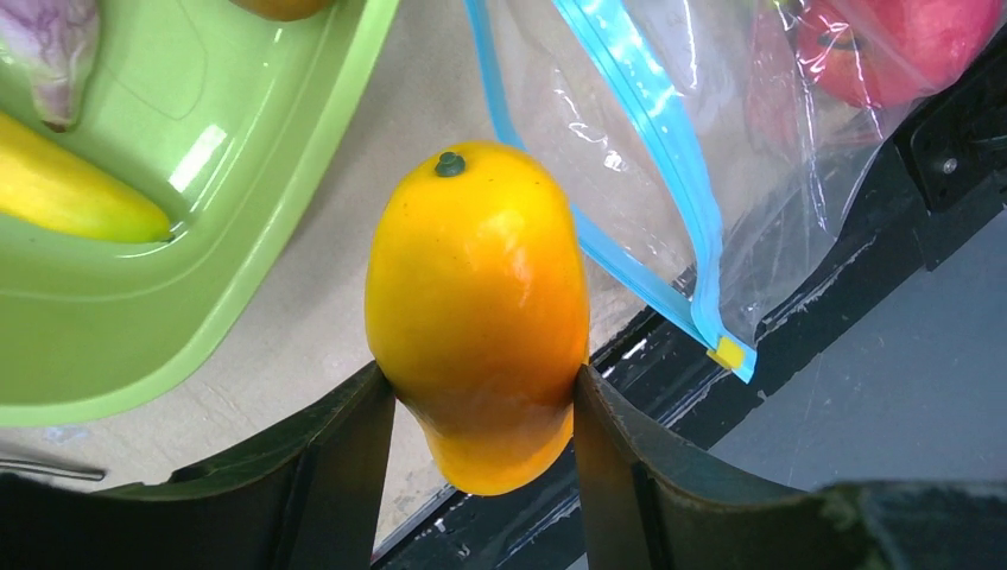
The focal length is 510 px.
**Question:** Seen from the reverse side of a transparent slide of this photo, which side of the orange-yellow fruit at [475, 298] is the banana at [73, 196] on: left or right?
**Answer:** right

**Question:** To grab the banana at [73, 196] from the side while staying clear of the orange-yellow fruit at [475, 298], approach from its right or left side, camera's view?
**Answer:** left

